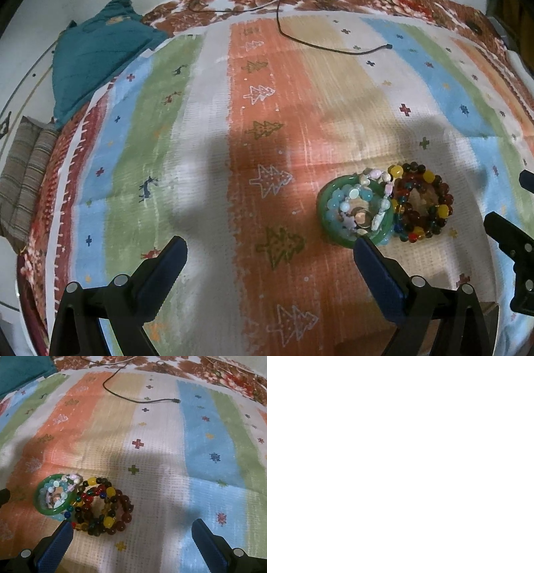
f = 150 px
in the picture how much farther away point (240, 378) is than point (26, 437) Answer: Estimated 218 mm.
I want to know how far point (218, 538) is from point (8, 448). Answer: Straight line: 386 mm.
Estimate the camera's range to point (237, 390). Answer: Depth: 465 mm.
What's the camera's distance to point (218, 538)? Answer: Roughly 74 mm from the viewpoint.
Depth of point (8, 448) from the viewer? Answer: It's roughly 249 mm from the lens.
